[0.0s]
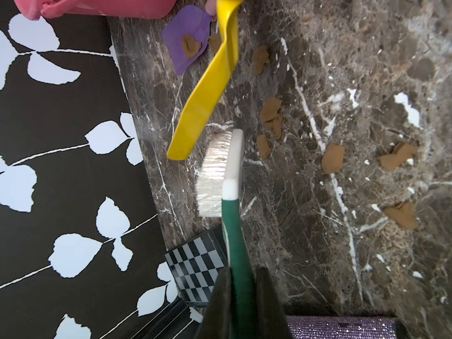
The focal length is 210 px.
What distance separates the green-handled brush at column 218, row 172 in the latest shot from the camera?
I'd estimate 0.137 m.
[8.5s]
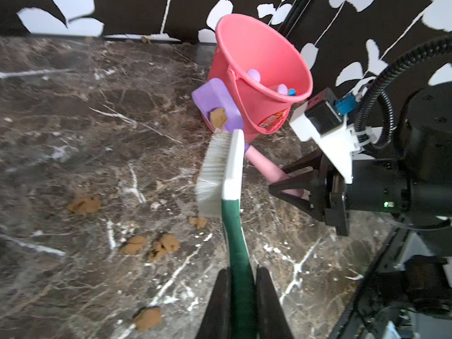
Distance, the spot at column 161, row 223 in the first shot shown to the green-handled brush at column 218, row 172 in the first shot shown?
Best guess: 0.525 m.
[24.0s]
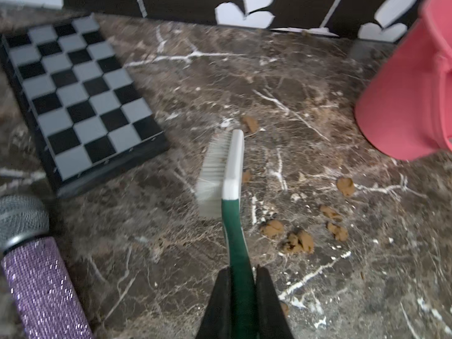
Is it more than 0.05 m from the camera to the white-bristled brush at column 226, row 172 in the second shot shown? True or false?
true
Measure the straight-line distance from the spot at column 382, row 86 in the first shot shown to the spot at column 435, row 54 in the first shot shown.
Around 0.037 m.
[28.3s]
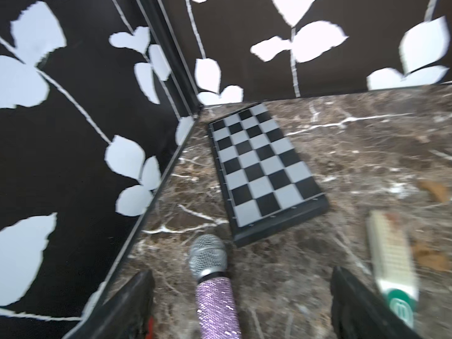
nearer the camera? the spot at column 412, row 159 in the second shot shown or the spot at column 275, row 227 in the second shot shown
the spot at column 412, row 159 in the second shot shown
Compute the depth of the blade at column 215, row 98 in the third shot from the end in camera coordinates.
Roughly 0.277 m from the viewpoint.
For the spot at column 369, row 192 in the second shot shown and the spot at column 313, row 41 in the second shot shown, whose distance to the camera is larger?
Farther: the spot at column 313, row 41 in the second shot shown
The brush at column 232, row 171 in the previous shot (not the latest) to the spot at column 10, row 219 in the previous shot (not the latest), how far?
Close to 0.238 m.
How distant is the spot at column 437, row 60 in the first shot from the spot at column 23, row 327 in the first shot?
It comes to 0.766 m.
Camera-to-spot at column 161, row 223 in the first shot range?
Close to 0.612 m.
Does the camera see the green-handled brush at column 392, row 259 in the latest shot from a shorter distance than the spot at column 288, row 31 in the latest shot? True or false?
true
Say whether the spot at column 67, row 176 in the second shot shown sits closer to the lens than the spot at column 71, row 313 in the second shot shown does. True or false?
false
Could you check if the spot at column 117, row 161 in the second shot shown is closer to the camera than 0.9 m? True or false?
true
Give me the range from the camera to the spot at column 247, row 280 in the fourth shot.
Around 0.272 m.
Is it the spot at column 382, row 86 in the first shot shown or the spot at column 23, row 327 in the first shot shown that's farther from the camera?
It would be the spot at column 23, row 327 in the first shot shown.
